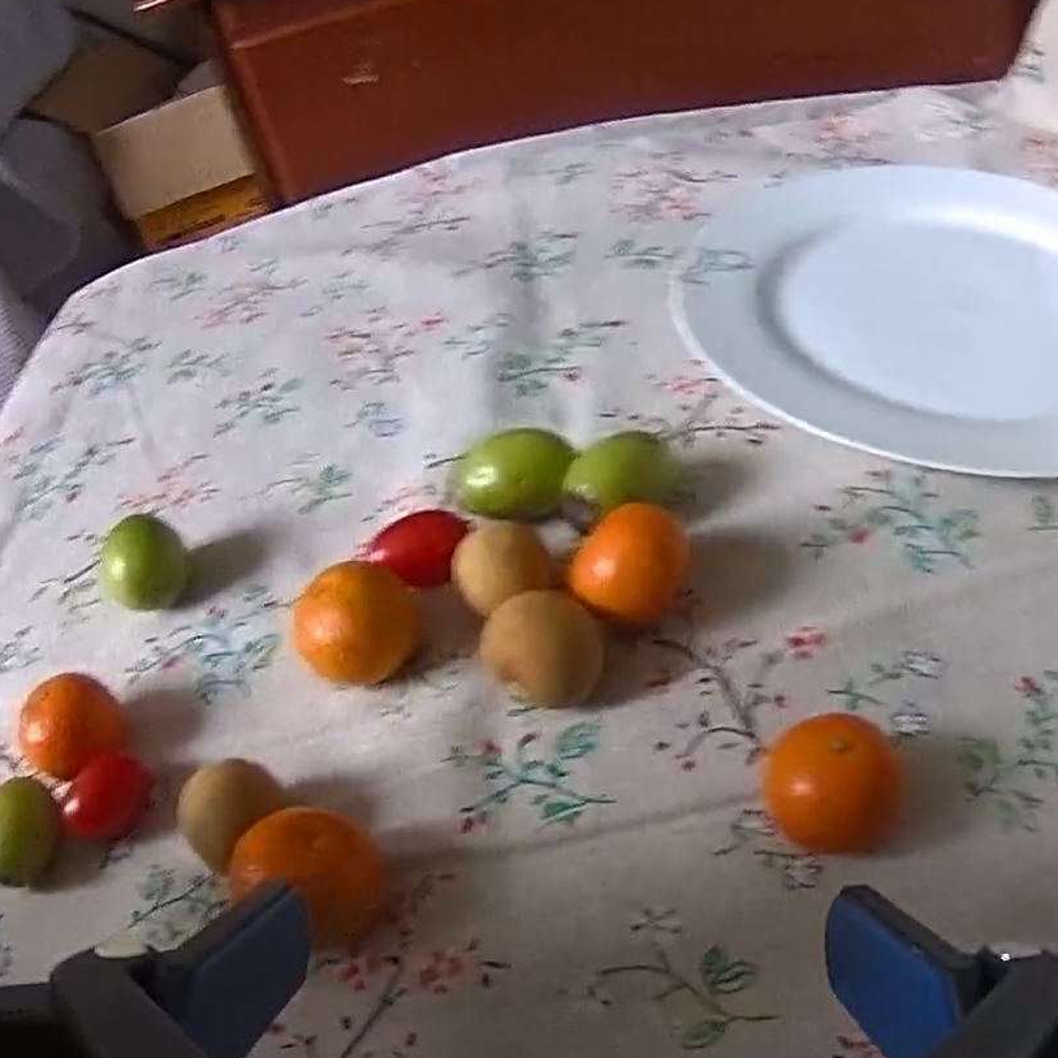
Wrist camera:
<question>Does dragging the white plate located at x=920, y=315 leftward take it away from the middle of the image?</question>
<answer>No.</answer>
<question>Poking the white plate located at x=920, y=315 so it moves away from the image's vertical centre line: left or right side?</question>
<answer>Left.</answer>
